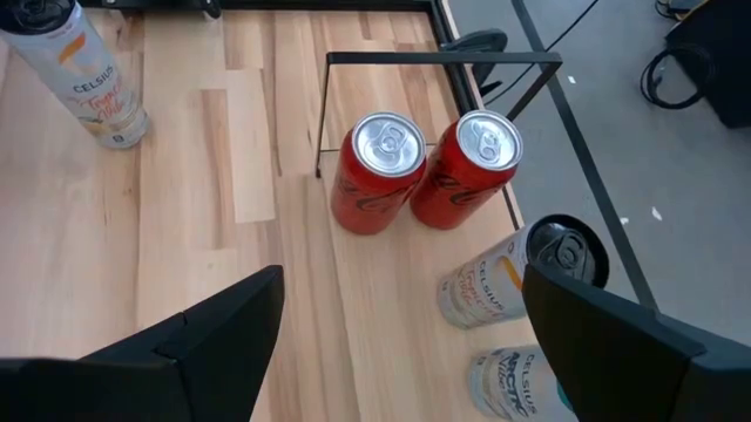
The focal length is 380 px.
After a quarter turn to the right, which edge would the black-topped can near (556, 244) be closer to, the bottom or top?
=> bottom
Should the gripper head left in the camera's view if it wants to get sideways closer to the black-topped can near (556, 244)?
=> no
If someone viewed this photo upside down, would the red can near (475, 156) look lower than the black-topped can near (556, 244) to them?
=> yes
